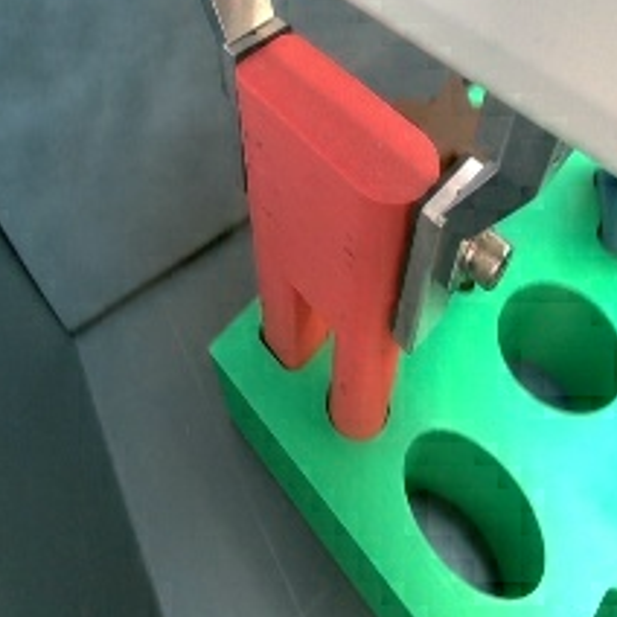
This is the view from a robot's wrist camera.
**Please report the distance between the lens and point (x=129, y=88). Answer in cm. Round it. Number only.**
28

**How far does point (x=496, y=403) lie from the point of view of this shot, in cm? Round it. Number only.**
19

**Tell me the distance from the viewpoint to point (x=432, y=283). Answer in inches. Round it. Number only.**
5

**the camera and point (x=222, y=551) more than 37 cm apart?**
nope

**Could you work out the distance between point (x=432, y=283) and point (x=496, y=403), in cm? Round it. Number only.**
9

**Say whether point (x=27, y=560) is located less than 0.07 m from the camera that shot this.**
nope

